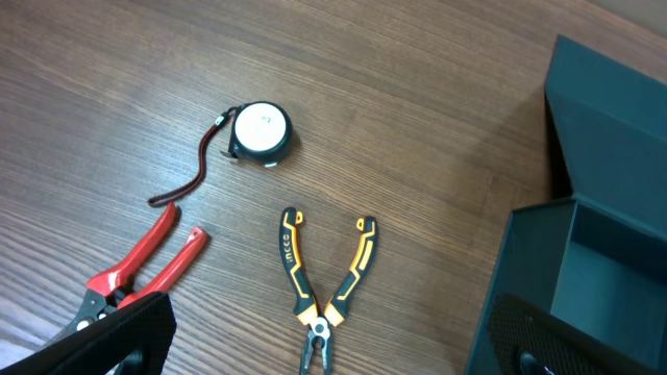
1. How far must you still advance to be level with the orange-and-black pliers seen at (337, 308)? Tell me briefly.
Approximately 14.7 centimetres.
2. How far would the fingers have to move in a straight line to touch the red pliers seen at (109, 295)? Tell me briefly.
It measures 26.5 centimetres.
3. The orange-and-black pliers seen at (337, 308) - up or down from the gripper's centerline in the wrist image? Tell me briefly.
Down, in the image.
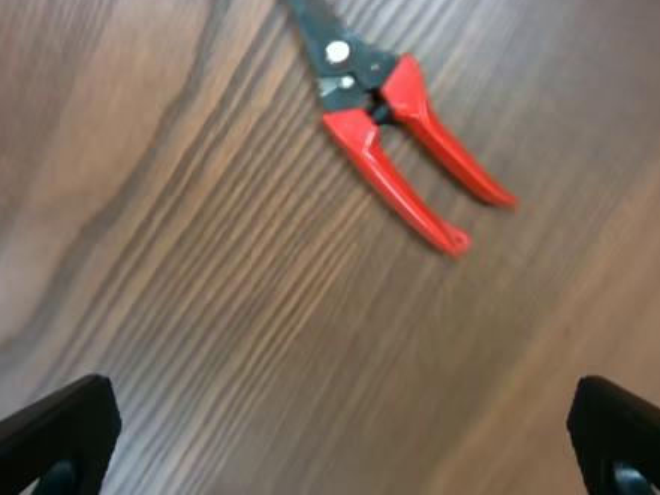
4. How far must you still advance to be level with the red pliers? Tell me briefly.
Approximately 16.1 centimetres.
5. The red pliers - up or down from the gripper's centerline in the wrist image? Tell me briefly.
Up, in the image.
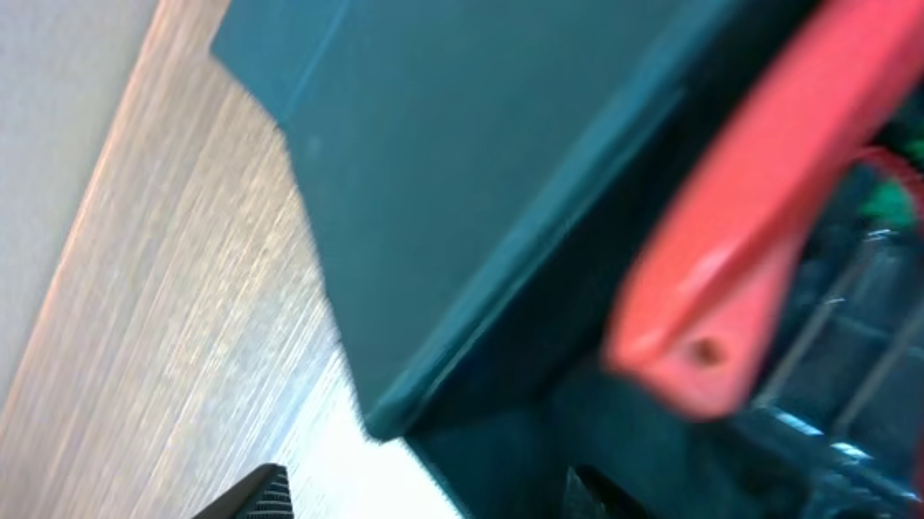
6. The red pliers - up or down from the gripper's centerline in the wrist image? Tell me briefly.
Up, in the image.
